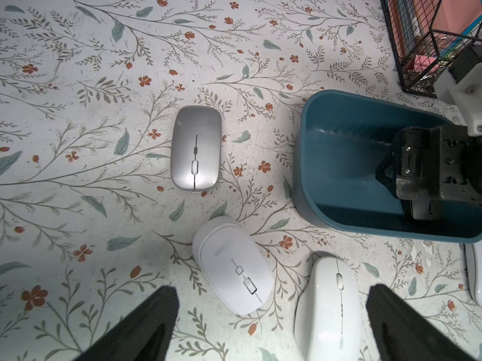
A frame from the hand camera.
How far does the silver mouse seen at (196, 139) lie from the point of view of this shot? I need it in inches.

That's 9.4 inches.

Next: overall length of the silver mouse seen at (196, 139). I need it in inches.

About 4.1 inches, I think.

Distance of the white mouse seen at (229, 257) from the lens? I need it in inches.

Approximately 7.9 inches.

